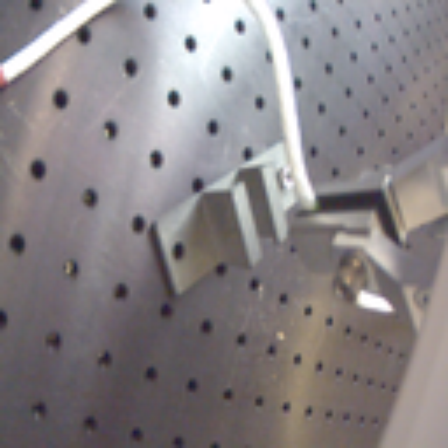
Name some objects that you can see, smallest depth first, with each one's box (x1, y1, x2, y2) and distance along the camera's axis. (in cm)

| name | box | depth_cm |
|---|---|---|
| white cable | [0, 0, 116, 88] | 14.3 |
| gray metal bracket | [154, 144, 298, 294] | 18.0 |

